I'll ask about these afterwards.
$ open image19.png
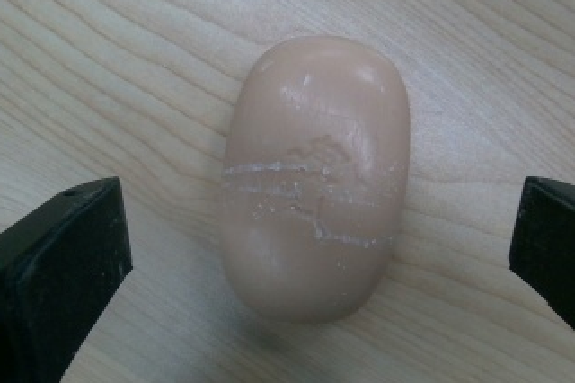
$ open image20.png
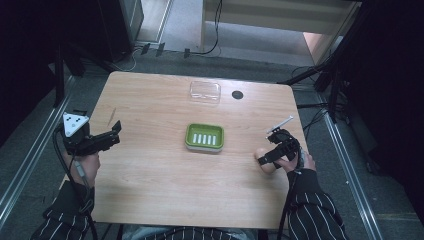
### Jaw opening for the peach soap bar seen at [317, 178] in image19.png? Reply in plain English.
My estimate is 0.056 meters.

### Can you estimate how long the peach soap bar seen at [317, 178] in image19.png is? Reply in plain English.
My estimate is 0.091 meters.

